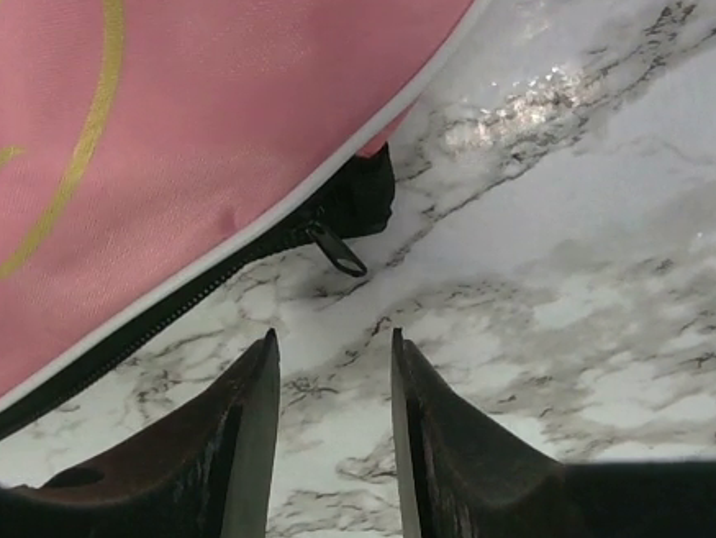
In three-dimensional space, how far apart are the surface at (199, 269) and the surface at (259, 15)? 5.1 cm
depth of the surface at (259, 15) 11.0 cm
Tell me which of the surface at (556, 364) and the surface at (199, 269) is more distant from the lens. the surface at (556, 364)
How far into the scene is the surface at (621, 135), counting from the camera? 14.4 cm
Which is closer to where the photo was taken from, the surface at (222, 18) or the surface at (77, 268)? the surface at (222, 18)
